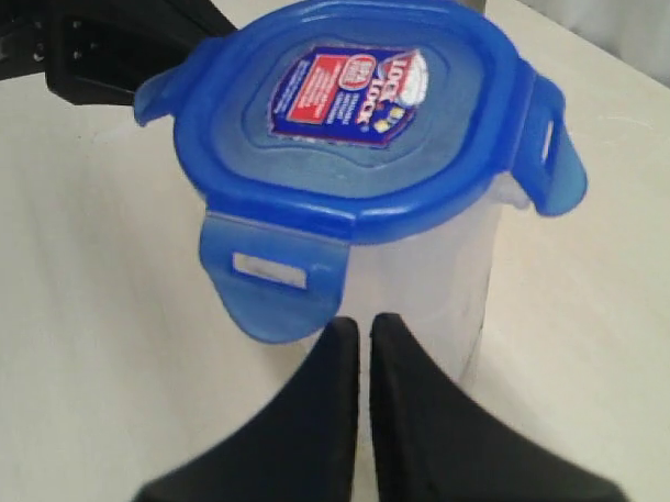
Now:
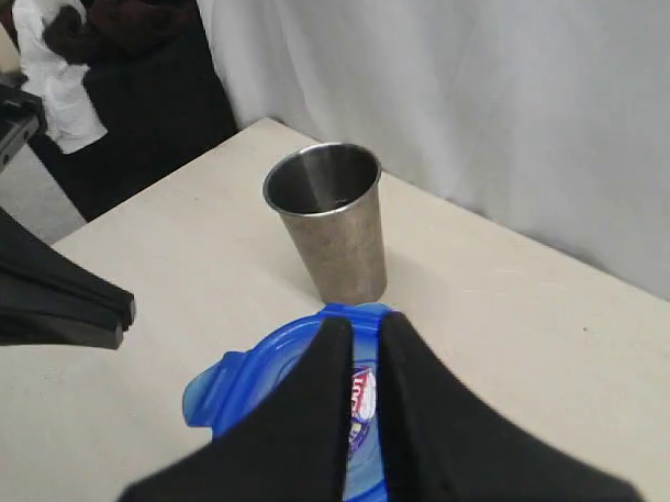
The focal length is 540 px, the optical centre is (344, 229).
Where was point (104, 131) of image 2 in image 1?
out of view
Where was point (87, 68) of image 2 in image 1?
out of view
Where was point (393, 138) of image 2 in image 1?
out of view
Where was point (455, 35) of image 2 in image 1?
out of view
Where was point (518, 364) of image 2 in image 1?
[616, 220]
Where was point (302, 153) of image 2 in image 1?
out of view
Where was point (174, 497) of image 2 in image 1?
on the gripper
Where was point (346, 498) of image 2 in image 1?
[361, 192]
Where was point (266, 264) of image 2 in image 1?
hidden
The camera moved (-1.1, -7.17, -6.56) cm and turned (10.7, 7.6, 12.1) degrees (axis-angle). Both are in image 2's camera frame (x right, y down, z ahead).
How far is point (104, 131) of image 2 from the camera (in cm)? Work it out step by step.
Match in image 1: out of view, so can't triangulate
Depth by eye ~ 67.7 cm
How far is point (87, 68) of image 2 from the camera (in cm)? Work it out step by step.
Match in image 1: out of view, so can't triangulate
Depth by eye ~ 67.3 cm
